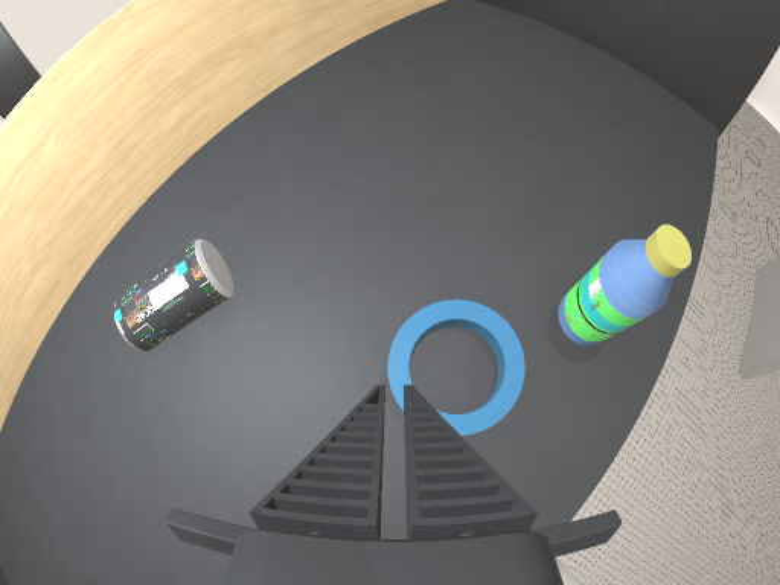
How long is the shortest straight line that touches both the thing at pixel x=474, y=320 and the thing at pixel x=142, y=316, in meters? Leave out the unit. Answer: 0.161
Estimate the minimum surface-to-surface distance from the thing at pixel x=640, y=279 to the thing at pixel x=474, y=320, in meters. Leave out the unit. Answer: 0.052
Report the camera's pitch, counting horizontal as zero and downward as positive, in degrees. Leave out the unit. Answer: 68
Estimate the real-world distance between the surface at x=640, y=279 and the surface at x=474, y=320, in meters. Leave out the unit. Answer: 0.133
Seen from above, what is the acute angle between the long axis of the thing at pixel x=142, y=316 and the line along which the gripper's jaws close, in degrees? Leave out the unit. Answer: 30
